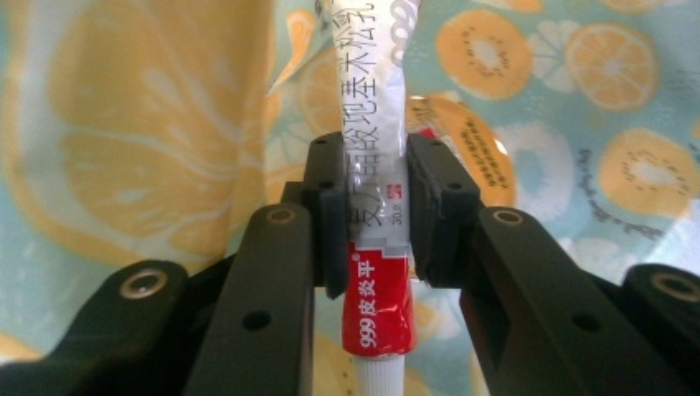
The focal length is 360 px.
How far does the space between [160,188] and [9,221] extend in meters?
0.05

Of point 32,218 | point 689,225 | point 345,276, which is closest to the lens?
point 345,276

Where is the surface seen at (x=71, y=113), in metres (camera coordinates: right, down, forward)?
(-0.112, -0.034, 0.143)

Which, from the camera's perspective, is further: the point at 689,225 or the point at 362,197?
the point at 689,225

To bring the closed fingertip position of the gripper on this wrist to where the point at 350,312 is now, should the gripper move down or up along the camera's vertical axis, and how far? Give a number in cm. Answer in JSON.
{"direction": "down", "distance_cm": 3.3}

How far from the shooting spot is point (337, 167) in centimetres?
8.6

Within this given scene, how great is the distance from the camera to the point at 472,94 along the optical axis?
16.8 cm

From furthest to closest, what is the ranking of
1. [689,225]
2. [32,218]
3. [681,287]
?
[689,225], [32,218], [681,287]

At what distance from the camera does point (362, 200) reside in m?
0.09

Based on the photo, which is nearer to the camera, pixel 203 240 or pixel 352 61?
pixel 352 61

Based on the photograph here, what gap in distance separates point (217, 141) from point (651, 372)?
5.78 inches

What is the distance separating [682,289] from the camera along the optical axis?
0.203ft

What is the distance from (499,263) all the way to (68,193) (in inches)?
6.02

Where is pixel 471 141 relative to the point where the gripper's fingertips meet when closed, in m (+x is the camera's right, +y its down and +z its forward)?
(0.042, -0.017, 0.030)

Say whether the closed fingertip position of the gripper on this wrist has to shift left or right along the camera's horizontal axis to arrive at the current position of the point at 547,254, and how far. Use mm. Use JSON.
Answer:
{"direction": "right", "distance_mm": 32}

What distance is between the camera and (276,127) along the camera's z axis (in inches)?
6.13

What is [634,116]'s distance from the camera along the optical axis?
173mm

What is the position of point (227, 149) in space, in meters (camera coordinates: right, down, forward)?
(-0.051, -0.020, 0.149)

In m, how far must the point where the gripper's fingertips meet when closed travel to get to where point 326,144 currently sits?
0.02

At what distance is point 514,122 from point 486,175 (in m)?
0.05

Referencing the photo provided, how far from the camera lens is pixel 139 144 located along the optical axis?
0.472 ft

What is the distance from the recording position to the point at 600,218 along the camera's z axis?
15.9 cm

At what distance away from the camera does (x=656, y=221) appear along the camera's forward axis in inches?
6.07

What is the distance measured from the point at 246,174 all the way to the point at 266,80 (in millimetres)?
44

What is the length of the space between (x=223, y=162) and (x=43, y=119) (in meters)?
0.07

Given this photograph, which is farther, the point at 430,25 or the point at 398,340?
the point at 430,25

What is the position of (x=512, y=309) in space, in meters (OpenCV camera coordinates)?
(0.028, 0.019, 0.061)
